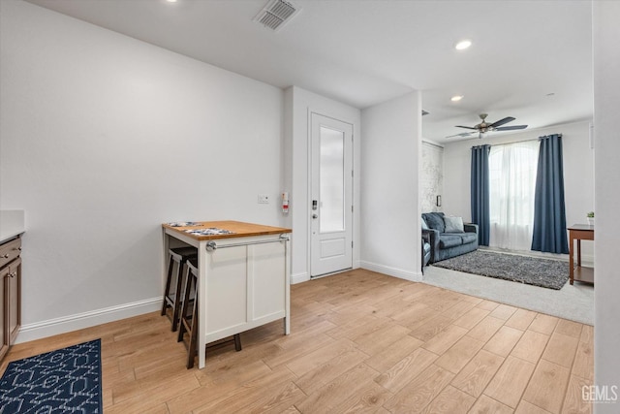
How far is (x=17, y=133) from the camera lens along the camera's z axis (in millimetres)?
2064

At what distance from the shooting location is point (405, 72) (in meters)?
3.24

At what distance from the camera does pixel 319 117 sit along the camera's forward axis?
3893mm

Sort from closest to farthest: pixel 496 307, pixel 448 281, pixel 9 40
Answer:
pixel 9 40 < pixel 496 307 < pixel 448 281

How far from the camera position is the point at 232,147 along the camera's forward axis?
321cm

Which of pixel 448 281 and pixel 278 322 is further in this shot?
pixel 448 281

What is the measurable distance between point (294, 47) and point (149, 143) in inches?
69.9

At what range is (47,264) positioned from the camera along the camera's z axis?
7.12 ft

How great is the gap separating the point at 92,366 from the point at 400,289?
3.13 metres

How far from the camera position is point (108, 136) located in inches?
95.0

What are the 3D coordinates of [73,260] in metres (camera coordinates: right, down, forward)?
(-2.06, 0.46, 2.27)

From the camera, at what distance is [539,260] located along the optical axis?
5105mm

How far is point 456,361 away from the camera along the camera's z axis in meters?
1.87

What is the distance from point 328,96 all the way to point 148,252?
3.16 meters

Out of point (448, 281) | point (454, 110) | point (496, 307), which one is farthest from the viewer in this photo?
point (454, 110)

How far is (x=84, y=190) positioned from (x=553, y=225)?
7747mm

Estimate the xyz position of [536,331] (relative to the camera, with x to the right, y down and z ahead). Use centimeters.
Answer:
(201, 110, 232)

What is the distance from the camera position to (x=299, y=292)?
10.8ft

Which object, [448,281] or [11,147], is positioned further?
[448,281]

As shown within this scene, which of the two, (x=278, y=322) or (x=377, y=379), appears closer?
(x=377, y=379)

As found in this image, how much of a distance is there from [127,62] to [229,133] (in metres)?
1.13

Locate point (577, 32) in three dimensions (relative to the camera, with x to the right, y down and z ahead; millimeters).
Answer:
(2496, -1625, 2430)

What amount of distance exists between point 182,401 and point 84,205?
190 centimetres
